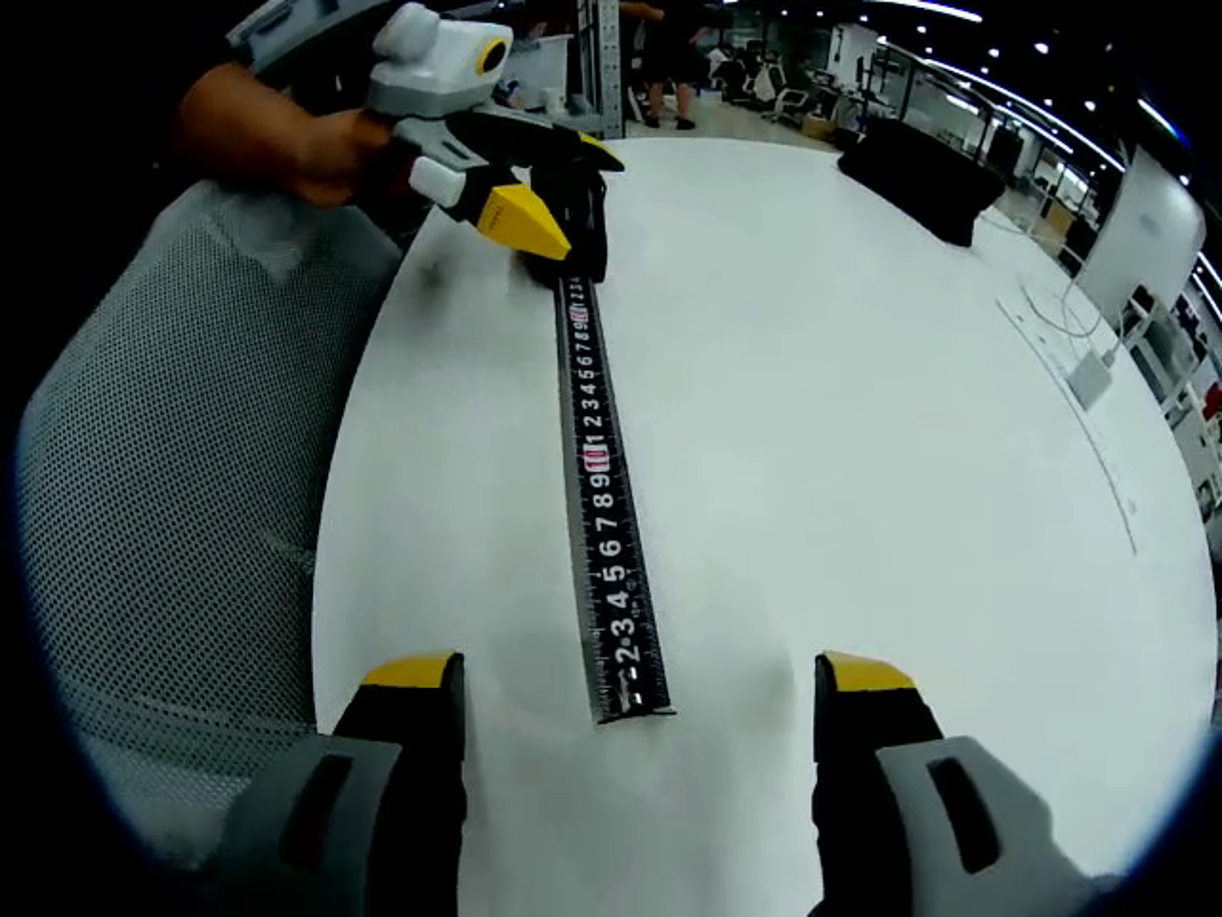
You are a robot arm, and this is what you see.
| width across the tape measure at [621, 644] | 0.024 metres |
| measured depth of the tape measure at [621, 644] | 0.128 metres |
